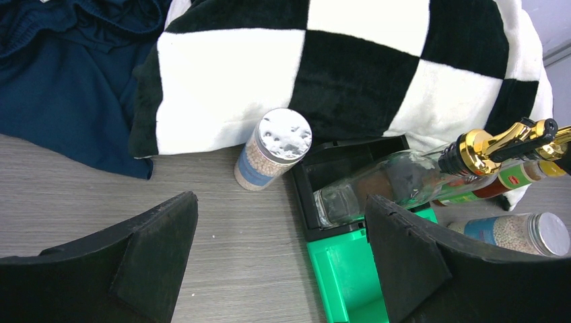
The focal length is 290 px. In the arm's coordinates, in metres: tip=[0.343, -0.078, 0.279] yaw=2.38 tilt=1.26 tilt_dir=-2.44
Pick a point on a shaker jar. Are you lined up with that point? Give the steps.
Shaker jar: at (278, 145)
Going straight down, the gripper lands at: (218, 244)
Error right in the image ~ 0.033 m
Error up in the image ~ 0.081 m
Image right, in the arm's axes = (cos(yaw), sin(yaw)) = (cos(2.38), sin(2.38)) = (-0.724, 0.690)
Image up, in the arm's axes = (-sin(yaw), cos(yaw)) = (-0.690, -0.724)
Move = error right * image right + error up * image up = 0.033 * (-0.724, 0.690) + 0.081 * (-0.690, -0.724) = (-0.080, -0.036) m
Goal = tip + move = (0.343, -0.078) + (-0.080, -0.036) = (0.263, -0.114) m
Length of the move = sqrt((-0.080)**2 + (-0.036)**2) = 0.088 m
Lined up (within 0.02 m)? 0.088 >= 0.02, so no
